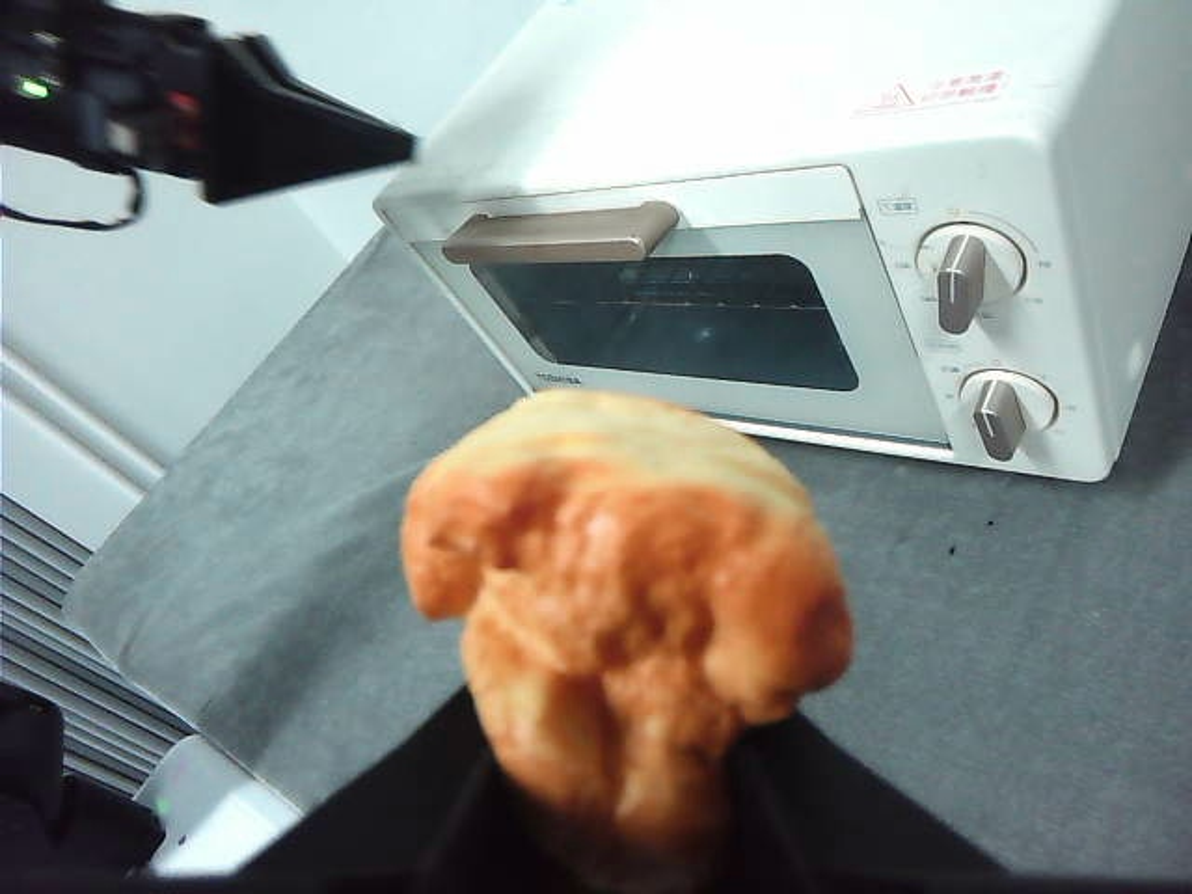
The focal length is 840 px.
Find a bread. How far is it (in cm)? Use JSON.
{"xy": [624, 596], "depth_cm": 7.9}
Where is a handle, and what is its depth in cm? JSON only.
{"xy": [561, 231], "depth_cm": 37.8}
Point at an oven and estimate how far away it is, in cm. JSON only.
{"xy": [801, 280], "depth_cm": 37.2}
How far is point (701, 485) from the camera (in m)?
0.085
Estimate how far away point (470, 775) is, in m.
0.080
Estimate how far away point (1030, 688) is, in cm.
34.6
